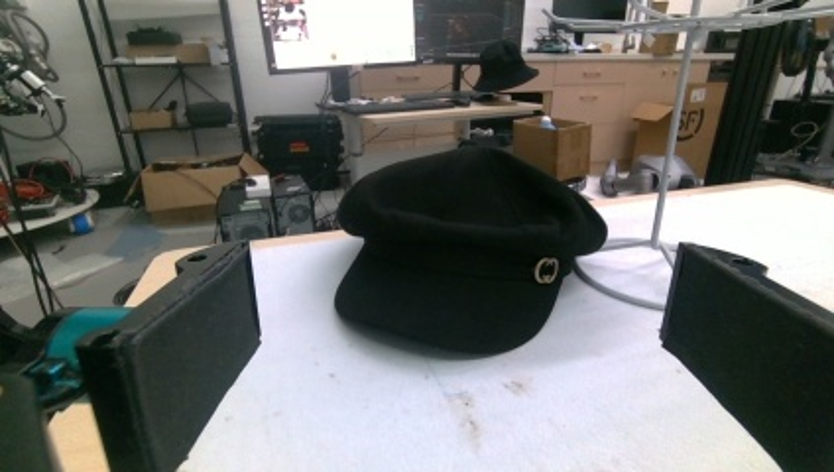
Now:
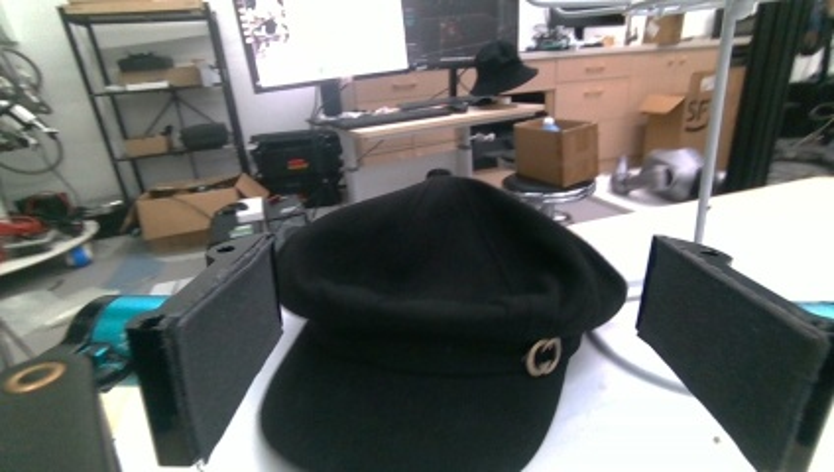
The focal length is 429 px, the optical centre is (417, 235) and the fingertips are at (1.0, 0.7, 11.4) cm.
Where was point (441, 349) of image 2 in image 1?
[476, 257]
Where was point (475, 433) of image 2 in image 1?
[497, 314]
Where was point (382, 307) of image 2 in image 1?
[438, 226]
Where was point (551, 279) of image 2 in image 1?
[553, 218]
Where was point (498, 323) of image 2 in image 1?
[517, 240]
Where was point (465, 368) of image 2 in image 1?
[491, 272]
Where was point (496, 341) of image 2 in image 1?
[515, 253]
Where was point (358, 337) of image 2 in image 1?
[416, 247]
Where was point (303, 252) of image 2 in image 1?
[373, 189]
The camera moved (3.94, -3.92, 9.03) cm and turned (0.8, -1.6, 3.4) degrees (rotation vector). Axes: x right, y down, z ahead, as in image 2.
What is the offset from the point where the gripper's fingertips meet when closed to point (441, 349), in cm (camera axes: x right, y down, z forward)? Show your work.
Match in image 1: (476, 257)
Lens distortion: small
Corrected for the turn = (476, 257) rotated by (-0.8, 1.6, -3.4) degrees = (490, 259)
Shift in y = 259 − 349 = -90 px
Pixels from centre = 259 − 235 = 24 px
Depth = (focal length × move down − pixels from centre × move ahead) / shift = (429 × (-3.92) − 24 × 9.03) / (-90) = (-1681.68 − 216.72) / (-90) = -1898.4 / (-90) = 21.1 cm
Right of the camera = (x − centre x) × depth / focal length = (441 − 417) × 21.1 / 429 = 1.2 cm
Down from the camera = (y − centre y) × depth / focal length = (349 − 235) × 21.1 / 429 = 5.6 cm
From the fingertips = (right, down, depth) − fingertips = (1.2, 5.6, 21.1) − (1.0, 0.7, 11.4) = (0.2, 4.9, 9.7) cm
Is that point where the fingertips would close? no
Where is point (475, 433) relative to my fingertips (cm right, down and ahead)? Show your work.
Match in image 1: (497, 314)
Lens distortion: small
Corrected for the turn = (497, 314) rotated by (-0.8, 1.6, -3.4) degrees = (514, 315)
Shift in y = 315 − 433 = -118 px
Pixels from centre = 315 − 235 = 80 px
Depth = (focal length × move down − pixels from centre × move ahead) / shift = (429 × (-3.92) − 80 × 9.03) / (-118) = (-1681.68 − 722.4) / (-118) = -2404.08 / (-118) = 20.4 cm
Right of the camera = (x − centre x) × depth / focal length = (475 − 417) × 20.4 / 429 = 2.8 cm
Down from the camera = (y − centre y) × depth / focal length = (433 − 235) × 20.4 / 429 = 9.4 cm
From the fingertips = (right, down, depth) − fingertips = (2.8, 9.4, 20.4) − (1.0, 0.7, 11.4) = (1.8, 8.7, 9.0) cm
Is that point where the fingertips would close? no
